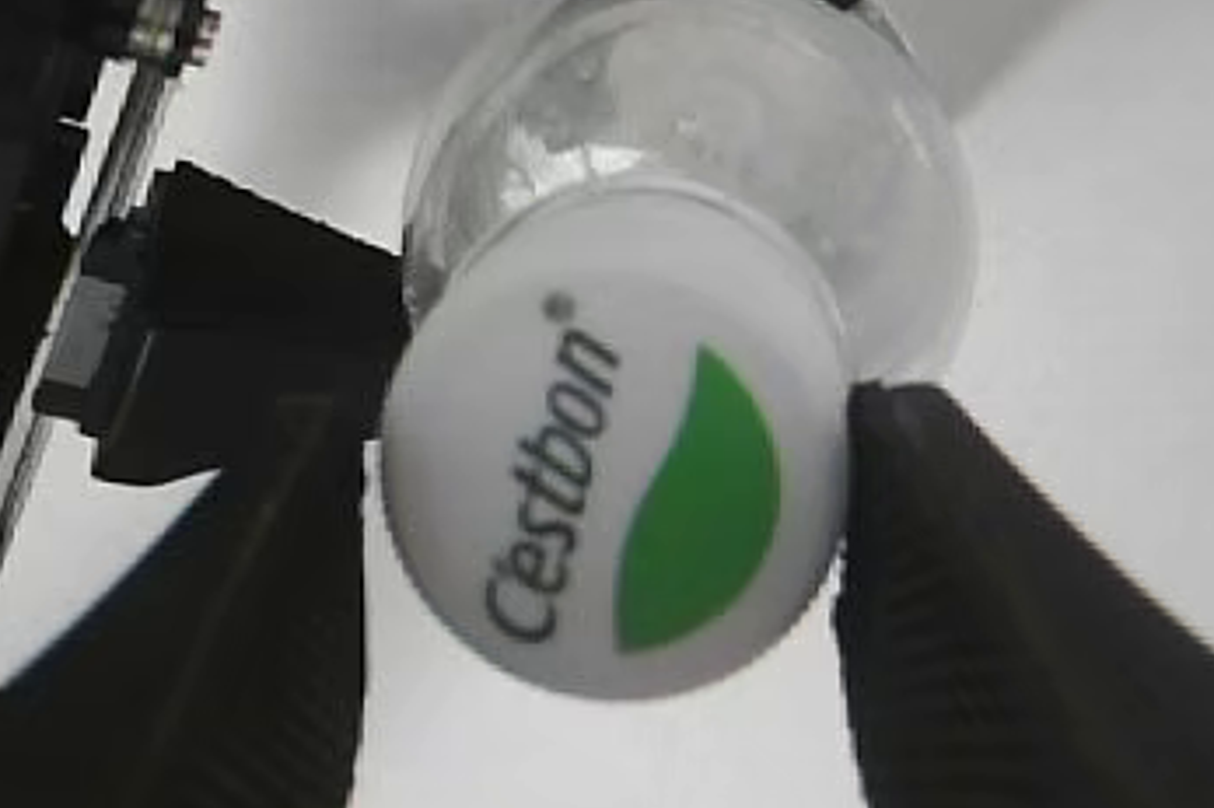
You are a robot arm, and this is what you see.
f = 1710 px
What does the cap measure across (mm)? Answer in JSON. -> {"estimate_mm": 31}
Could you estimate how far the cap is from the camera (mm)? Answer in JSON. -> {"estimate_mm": 111}
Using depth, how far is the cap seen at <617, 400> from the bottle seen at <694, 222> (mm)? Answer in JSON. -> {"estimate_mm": 14}
